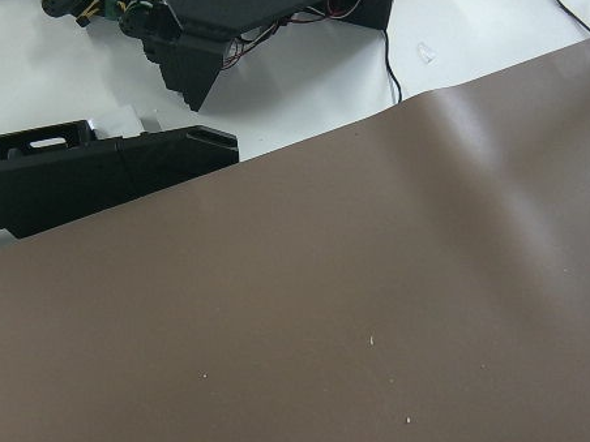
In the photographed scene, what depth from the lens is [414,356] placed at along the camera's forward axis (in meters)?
0.526

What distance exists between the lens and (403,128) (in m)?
0.607

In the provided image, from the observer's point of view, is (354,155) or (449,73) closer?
(354,155)

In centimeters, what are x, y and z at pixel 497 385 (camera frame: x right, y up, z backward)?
(17.3, -14.0, -52.1)

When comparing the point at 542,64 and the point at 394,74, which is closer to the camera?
the point at 542,64

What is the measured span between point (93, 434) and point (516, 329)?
14.65 inches

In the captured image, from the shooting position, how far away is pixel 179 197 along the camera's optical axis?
22.32 inches

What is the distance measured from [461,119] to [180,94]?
325mm

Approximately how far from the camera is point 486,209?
581 mm

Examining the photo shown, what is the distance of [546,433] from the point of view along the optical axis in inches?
20.04

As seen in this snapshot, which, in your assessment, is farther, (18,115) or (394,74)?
(394,74)

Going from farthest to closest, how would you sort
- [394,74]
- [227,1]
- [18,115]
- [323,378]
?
[394,74] > [18,115] > [227,1] > [323,378]

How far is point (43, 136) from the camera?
64.3cm

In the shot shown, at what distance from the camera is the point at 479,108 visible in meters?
0.620

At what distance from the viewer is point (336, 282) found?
0.546 metres

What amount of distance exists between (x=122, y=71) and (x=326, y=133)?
291mm

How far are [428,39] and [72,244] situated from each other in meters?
0.506

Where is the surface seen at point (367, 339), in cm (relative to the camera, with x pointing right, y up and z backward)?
(6.3, -10.4, -52.9)

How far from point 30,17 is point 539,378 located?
2.314ft

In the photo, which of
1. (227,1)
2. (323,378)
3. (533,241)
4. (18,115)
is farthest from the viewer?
(18,115)

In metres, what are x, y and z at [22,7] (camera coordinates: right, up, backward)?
(-0.343, 0.270, -0.760)

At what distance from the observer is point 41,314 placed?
51.9cm

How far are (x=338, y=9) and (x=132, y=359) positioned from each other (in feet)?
1.578
